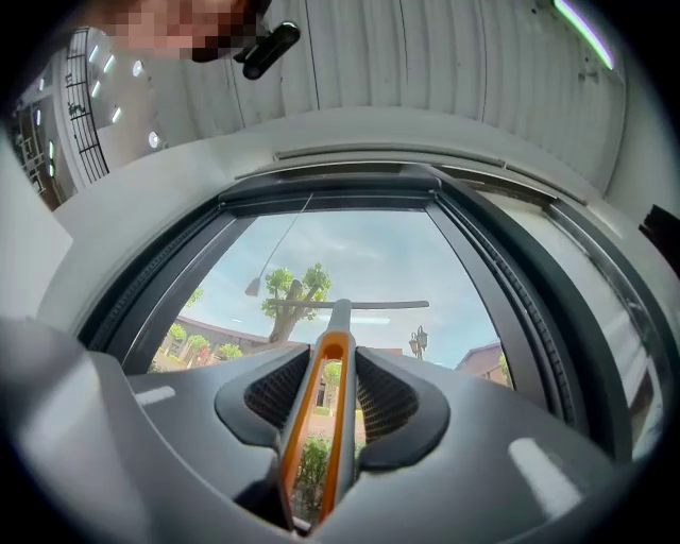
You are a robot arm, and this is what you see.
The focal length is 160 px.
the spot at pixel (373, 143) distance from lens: 963 millimeters
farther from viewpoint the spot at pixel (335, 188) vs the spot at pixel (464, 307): The spot at pixel (335, 188)
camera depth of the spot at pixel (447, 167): 534 millimeters
